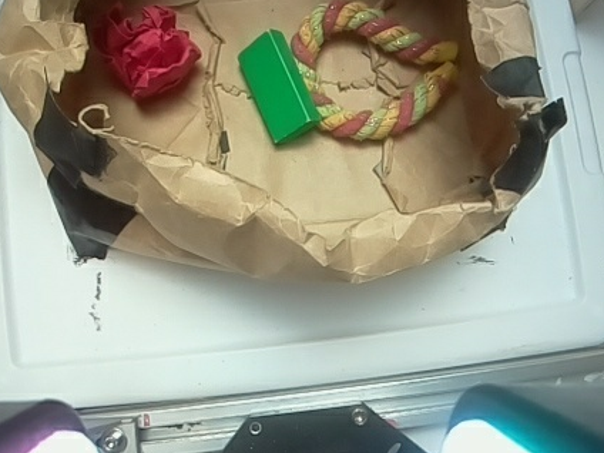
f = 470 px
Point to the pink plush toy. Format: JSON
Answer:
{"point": null}
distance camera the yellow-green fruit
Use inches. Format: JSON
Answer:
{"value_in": null}
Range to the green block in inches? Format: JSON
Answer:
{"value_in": 11.0}
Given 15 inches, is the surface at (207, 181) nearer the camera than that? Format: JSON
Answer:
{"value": true}
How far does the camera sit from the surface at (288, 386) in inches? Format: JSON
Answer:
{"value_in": 10.6}
